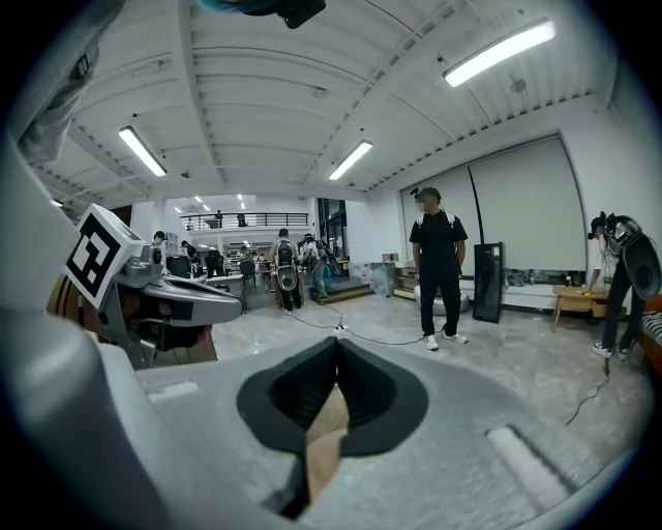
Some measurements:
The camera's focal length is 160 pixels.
> Could you estimate how far pixel column 461, row 213 is from the camera? A rough figure will do.
258 cm
> Measure pixel column 381, row 284 to pixel column 458, row 214, straight line. A rough figure will do.
245 cm
> Looking at this photo, what's the depth of pixel column 262, row 326? A rough figure will do.
246 cm
> Report the depth value at pixel column 381, row 284. A rough figure will do.
398 cm
